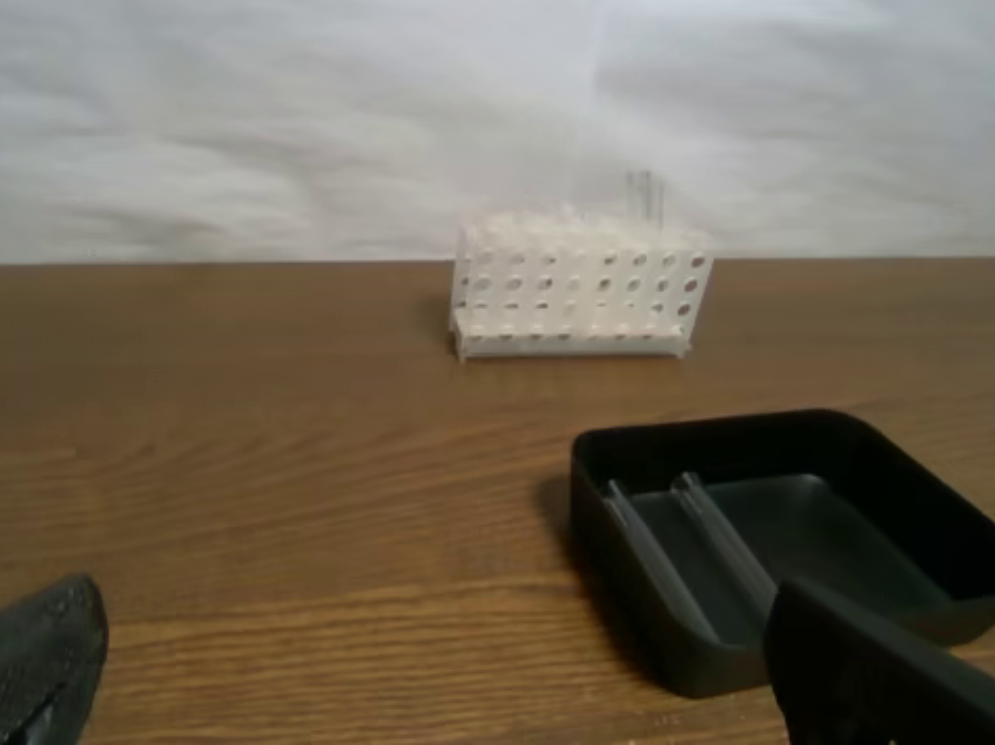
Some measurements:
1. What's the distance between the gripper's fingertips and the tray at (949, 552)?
35 cm.
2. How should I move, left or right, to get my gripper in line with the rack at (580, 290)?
Should be right.
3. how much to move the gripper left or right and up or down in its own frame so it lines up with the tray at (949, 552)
Move the gripper 24 cm right and 15 cm down.
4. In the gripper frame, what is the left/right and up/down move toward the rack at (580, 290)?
Move 8 cm right and 9 cm down.
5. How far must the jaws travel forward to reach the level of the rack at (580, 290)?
Something like 39 cm.
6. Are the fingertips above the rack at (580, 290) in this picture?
No.
